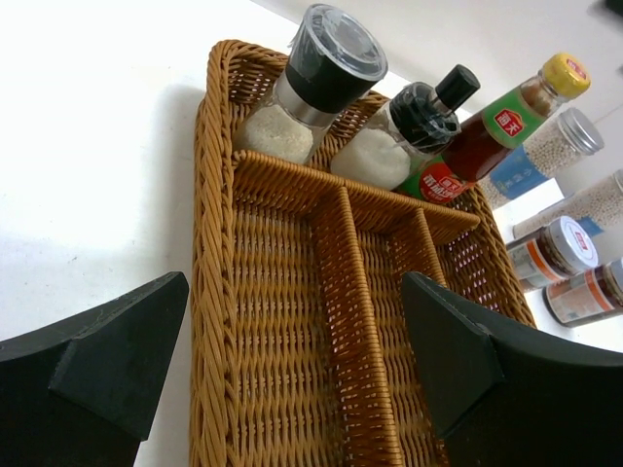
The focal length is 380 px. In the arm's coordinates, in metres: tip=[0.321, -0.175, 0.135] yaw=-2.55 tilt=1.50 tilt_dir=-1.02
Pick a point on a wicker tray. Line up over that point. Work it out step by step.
Wicker tray: pixel (306, 377)
Spot straight below the gripper: (232, 330)
Offset right in the image ≈ 0.074 m
Offset up in the image ≈ -0.003 m
Image right, in the arm's axes = (cos(yaw), sin(yaw)) = (cos(-2.55), sin(-2.55)) = (-0.830, -0.558)
Image up, in the arm's axes = (-sin(yaw), cos(yaw)) = (0.558, -0.830)
Move = offset right * image right + offset up * image up = 0.074 * (-0.830, -0.558) + (-0.003) * (0.558, -0.830) = (-0.063, -0.039) m
Target = tip + move = (0.321, -0.175) + (-0.063, -0.039) = (0.258, -0.214) m
Length of the move = sqrt((-0.063)^2 + (-0.039)^2) = 0.074 m
Lined up to begin with (within 0.02 m)? 0.074 >= 0.02, so no
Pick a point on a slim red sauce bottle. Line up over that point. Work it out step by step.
Slim red sauce bottle: pixel (502, 125)
Spot straight below the gripper: (232, 330)
Offset right in the image ≈ 0.163 m
Offset up in the image ≈ 0.163 m
Image right, in the arm's axes = (cos(yaw), sin(yaw)) = (cos(-2.55), sin(-2.55)) = (-0.830, -0.558)
Image up, in the arm's axes = (-sin(yaw), cos(yaw)) = (0.558, -0.830)
Move = offset right * image right + offset up * image up = 0.163 * (-0.830, -0.558) + 0.163 * (0.558, -0.830) = (-0.044, -0.226) m
Target = tip + move = (0.321, -0.175) + (-0.044, -0.226) = (0.277, -0.401) m
Length of the move = sqrt((-0.044)^2 + (-0.226)^2) = 0.230 m
Lined up to begin with (within 0.02 m)? 0.230 >= 0.02, so no
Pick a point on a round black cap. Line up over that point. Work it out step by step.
Round black cap: pixel (459, 83)
Spot straight below the gripper: (232, 330)
Offset right in the image ≈ 0.118 m
Offset up in the image ≈ 0.181 m
Image right, in the arm's axes = (cos(yaw), sin(yaw)) = (cos(-2.55), sin(-2.55)) = (-0.830, -0.558)
Image up, in the arm's axes = (-sin(yaw), cos(yaw)) = (0.558, -0.830)
Move = offset right * image right + offset up * image up = 0.118 * (-0.830, -0.558) + 0.181 * (0.558, -0.830) = (0.003, -0.216) m
Target = tip + move = (0.321, -0.175) + (0.003, -0.216) = (0.324, -0.391) m
Length of the move = sqrt(0.003^2 + (-0.216)^2) = 0.216 m
Lined up to begin with (within 0.02 m)? 0.216 >= 0.02, so no
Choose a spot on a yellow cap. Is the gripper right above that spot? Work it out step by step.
Yellow cap: pixel (566, 73)
Spot straight below the gripper: (232, 330)
Offset right in the image ≈ 0.163 m
Offset up in the image ≈ 0.165 m
Image right, in the arm's axes = (cos(yaw), sin(yaw)) = (cos(-2.55), sin(-2.55)) = (-0.830, -0.558)
Image up, in the arm's axes = (-sin(yaw), cos(yaw)) = (0.558, -0.830)
Move = offset right * image right + offset up * image up = 0.163 * (-0.830, -0.558) + 0.165 * (0.558, -0.830) = (-0.043, -0.228) m
Target = tip + move = (0.321, -0.175) + (-0.043, -0.228) = (0.278, -0.403) m
Length of the move = sqrt((-0.043)^2 + (-0.228)^2) = 0.232 m
Lined up (within 0.02 m)? 0.232 >= 0.02, so no
